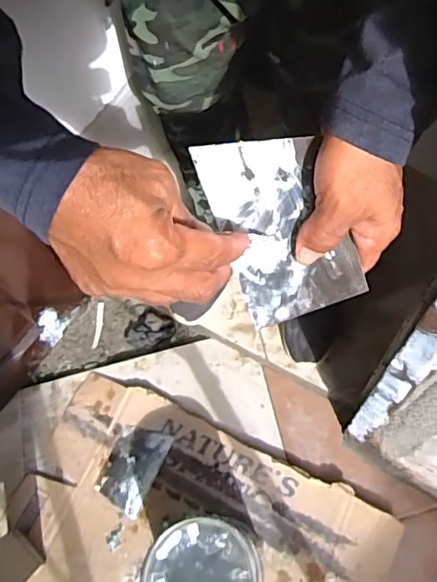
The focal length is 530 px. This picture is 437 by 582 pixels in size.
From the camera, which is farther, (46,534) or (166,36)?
(46,534)

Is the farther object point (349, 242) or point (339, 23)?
point (339, 23)

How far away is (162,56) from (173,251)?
16.74 inches

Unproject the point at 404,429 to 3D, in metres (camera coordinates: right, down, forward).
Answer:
(0.249, 0.184, 0.721)

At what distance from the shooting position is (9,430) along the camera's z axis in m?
1.11

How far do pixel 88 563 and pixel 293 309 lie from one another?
0.79 m

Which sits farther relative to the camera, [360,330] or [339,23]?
[360,330]

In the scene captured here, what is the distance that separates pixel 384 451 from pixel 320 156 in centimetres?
69.5

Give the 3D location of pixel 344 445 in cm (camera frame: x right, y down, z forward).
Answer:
(23.4, 28.3, 100.2)

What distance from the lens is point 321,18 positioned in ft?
1.67

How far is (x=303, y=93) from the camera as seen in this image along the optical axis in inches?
23.06

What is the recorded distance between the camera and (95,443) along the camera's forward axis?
1.06m

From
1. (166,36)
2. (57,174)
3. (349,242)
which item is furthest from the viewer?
(166,36)

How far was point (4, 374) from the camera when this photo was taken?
3.668 ft

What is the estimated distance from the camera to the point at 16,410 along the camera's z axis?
1.13m

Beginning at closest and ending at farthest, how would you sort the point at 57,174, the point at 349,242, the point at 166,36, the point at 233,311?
the point at 57,174
the point at 349,242
the point at 166,36
the point at 233,311

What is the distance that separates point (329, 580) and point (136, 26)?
2.968 feet

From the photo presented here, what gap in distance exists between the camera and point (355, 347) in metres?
1.09

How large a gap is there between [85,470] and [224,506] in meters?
0.27

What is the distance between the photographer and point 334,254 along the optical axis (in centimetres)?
37.2

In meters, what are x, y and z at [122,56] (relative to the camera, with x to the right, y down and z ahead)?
(-0.179, -0.438, 0.972)

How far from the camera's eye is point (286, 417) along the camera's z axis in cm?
105.0

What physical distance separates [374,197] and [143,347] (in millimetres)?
888
